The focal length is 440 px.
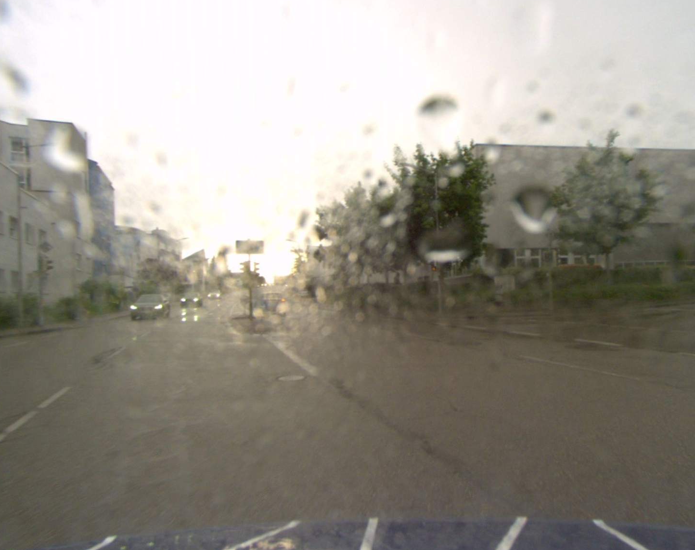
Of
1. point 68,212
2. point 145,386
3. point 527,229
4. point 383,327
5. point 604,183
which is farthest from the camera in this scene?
point 68,212

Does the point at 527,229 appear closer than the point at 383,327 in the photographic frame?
No

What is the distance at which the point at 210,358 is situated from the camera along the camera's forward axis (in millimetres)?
11225

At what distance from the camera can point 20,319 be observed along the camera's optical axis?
20.2 meters

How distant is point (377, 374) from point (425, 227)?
1780cm

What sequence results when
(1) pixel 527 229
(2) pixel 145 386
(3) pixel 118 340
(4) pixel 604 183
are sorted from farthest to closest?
1. (1) pixel 527 229
2. (4) pixel 604 183
3. (3) pixel 118 340
4. (2) pixel 145 386

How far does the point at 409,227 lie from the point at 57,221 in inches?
1086

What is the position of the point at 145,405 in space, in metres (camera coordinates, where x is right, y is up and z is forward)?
(-3.01, -1.97, 6.71)

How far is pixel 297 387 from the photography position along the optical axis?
7.73 metres

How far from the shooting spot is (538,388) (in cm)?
713

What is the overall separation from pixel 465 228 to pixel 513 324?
35.0ft

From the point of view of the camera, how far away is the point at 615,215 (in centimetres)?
2264

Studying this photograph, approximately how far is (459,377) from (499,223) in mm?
27095

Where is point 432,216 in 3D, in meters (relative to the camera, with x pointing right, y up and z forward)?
(5.57, 3.71, 27.87)

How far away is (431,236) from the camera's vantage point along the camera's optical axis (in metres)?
25.2

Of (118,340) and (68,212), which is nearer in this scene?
(118,340)

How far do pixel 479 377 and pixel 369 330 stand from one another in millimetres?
9804

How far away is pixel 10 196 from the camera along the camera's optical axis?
1083 inches

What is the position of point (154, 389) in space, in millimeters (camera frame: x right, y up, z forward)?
(-3309, -1995, 7758)

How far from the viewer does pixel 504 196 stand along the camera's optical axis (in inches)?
1302

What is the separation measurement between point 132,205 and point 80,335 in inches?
1385

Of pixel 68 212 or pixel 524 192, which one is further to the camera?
pixel 68 212

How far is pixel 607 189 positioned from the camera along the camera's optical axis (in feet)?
77.9
